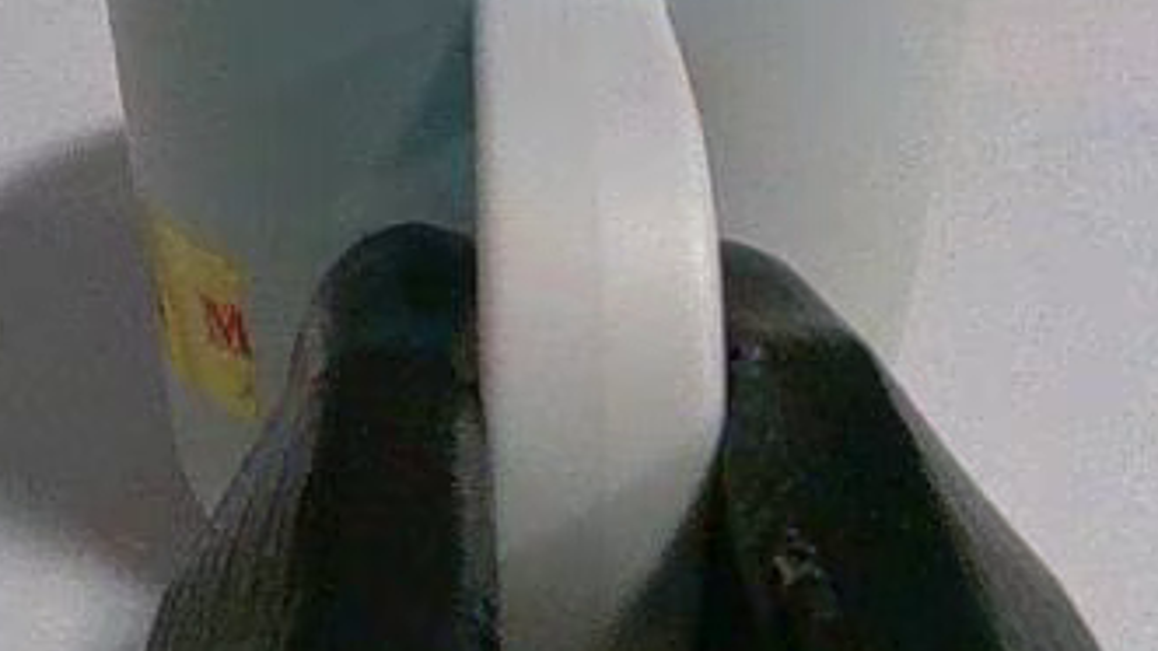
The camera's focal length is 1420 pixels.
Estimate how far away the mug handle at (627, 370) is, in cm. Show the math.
Physical size: about 1.2 cm
Opposite edges: (480, 375), (721, 368)
Size in the image = sqrt((721 - 480)^2 + (375 - 368)^2) = 241 px
Depth = focal length * physical size / size in the image = 1420 * 1.2 / 241 = 7.1 cm
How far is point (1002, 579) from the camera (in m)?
0.063
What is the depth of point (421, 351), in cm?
7.2
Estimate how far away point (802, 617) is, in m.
0.061
